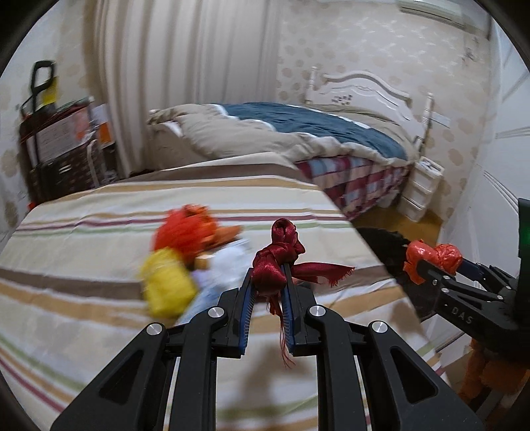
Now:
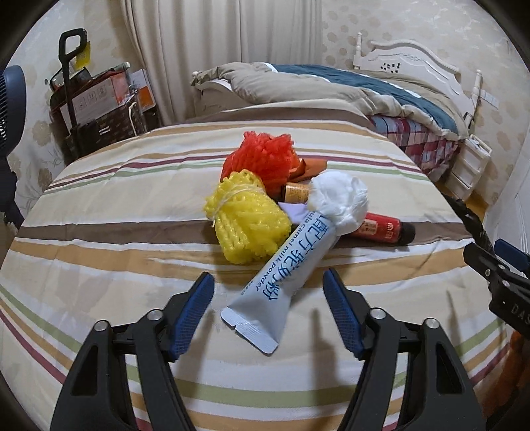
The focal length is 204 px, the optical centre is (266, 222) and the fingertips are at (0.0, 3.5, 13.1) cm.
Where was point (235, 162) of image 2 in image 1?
[163, 235]
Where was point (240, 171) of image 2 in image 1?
[164, 248]
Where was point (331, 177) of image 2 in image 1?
[227, 253]
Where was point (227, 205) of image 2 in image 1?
[152, 276]
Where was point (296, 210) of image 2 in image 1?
[206, 277]
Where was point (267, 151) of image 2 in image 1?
[181, 230]
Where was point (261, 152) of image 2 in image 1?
[176, 231]
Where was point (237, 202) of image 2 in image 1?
[158, 275]
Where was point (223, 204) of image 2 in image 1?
[150, 275]
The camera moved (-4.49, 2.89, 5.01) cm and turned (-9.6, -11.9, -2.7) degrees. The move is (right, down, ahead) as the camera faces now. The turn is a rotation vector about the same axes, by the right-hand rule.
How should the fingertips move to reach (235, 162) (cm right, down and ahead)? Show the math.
In image 1: (163, 235)
Lens distortion: too large to triangulate
Depth by eye ≈ 17.0 cm
Right of the camera ≈ -2.7 cm
Down from the camera ≈ -5.2 cm
Offset = (right, down, depth) - fingertips = (-2.7, -5.2, 17.0) - (0.0, 3.5, 13.1) = (-2.7, -8.7, 3.9) cm
Between the fingers? no
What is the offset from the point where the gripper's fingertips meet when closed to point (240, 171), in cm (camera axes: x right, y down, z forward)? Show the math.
In image 1: (164, 248)
Lens distortion: too large to triangulate
Depth by eye ≈ 15.2 cm
Right of the camera = (x - centre x) · depth / focal length = (240 - 266) · 15.2 / 204 = -1.9 cm
Down from the camera = (y - centre y) · depth / focal length = (171 - 222) · 15.2 / 204 = -3.8 cm
Offset = (right, down, depth) - fingertips = (-1.9, -3.8, 15.2) - (0.0, 3.5, 13.1) = (-1.9, -7.3, 2.1) cm
Between the fingers? no
